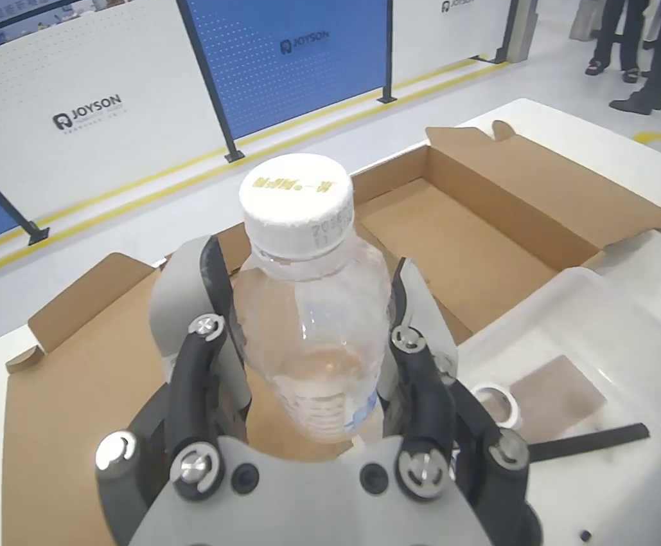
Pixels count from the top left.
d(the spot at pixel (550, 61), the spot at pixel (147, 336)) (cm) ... 406.8
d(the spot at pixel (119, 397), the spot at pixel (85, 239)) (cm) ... 200.2
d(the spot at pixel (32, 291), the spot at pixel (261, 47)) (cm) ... 207.5
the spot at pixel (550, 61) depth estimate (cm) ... 288.9
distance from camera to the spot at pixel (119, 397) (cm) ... 32.7
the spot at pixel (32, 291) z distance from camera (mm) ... 1560
